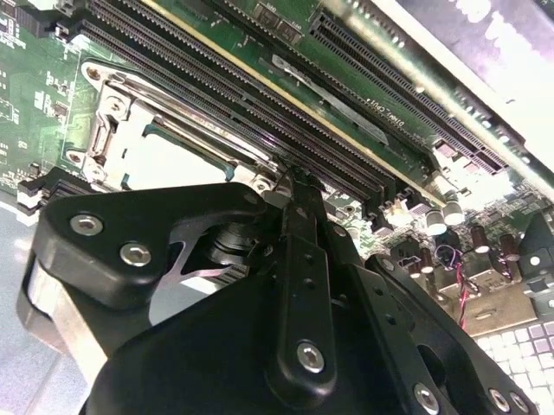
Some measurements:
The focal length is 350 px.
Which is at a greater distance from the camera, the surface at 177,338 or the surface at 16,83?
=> The surface at 16,83
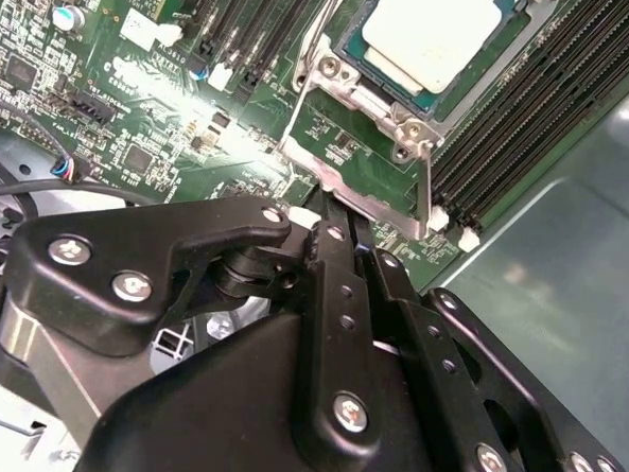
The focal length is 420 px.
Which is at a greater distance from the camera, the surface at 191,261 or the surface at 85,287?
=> The surface at 191,261
